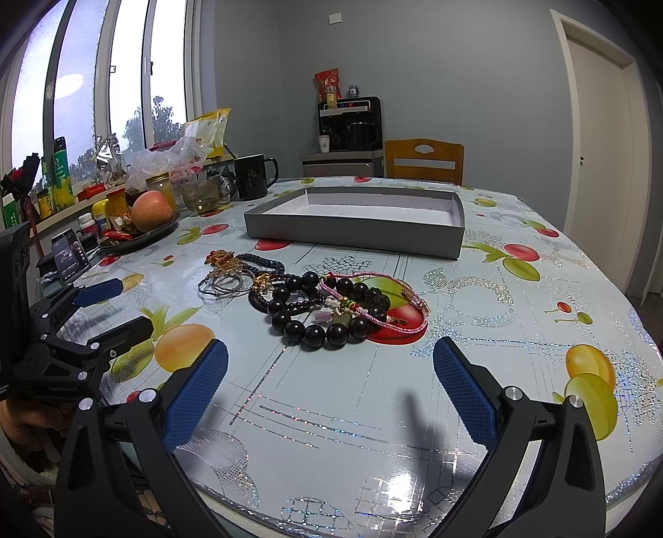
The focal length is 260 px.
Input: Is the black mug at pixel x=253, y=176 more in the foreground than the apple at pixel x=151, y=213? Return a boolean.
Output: false
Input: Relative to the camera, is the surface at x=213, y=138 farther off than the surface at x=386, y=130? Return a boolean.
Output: false
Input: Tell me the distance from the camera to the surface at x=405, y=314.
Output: 7.2 in
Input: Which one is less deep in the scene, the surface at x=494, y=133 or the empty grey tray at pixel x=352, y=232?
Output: the empty grey tray at pixel x=352, y=232
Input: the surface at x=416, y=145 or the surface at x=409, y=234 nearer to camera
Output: the surface at x=409, y=234
